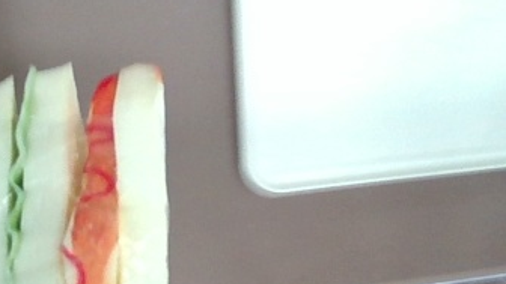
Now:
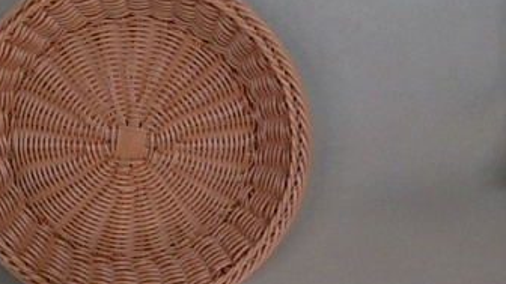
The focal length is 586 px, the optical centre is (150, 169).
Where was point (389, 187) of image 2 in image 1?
hidden
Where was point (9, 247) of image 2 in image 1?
out of view
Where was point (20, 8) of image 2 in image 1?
out of view
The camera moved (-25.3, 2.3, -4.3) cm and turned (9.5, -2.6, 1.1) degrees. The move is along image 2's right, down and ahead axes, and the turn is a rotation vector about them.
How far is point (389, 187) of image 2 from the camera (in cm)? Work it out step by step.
Same point in image 1: hidden, so can't triangulate
Depth ≈ 54.4 cm
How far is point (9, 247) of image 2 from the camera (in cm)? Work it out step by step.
Same point in image 1: out of view, so can't triangulate
Depth ≈ 49.7 cm
